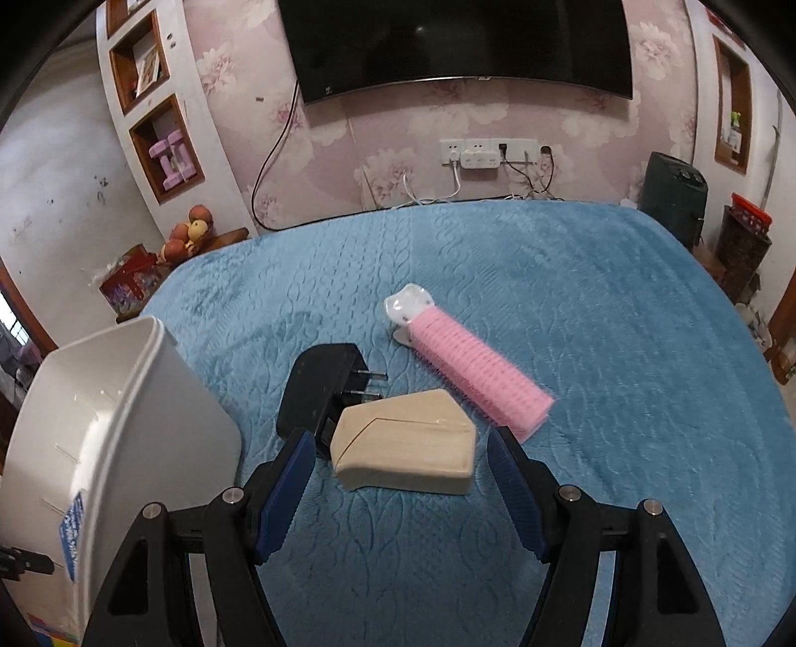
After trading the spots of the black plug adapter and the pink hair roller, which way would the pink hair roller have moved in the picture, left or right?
left
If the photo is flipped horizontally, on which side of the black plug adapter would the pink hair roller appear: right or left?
left
